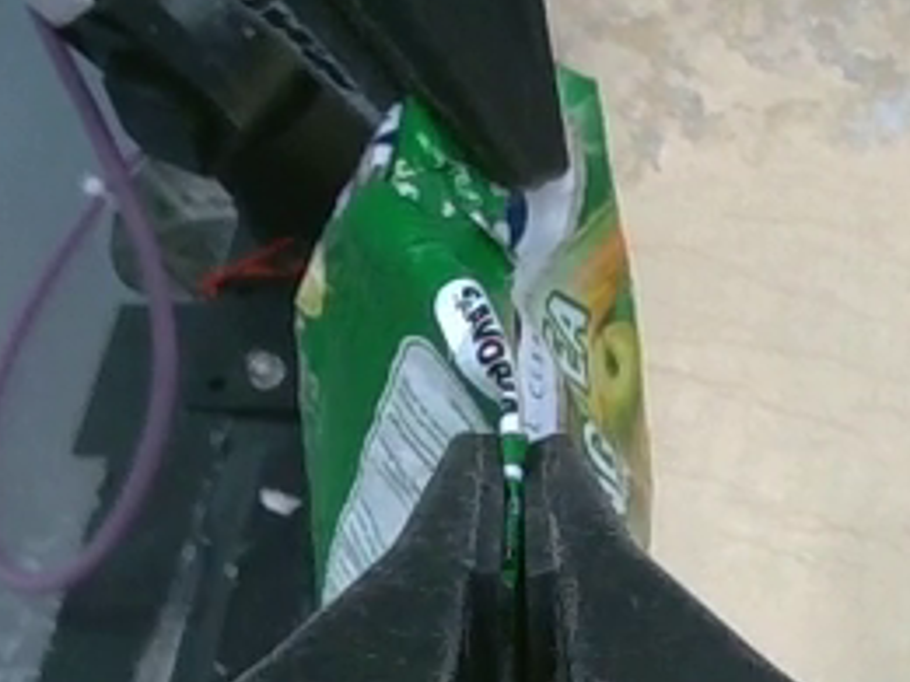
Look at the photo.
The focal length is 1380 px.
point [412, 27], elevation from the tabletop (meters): 0.281
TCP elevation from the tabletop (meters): 0.264
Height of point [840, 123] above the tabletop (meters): 0.000
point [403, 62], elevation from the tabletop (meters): 0.277
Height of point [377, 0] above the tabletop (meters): 0.286
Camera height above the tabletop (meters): 0.392
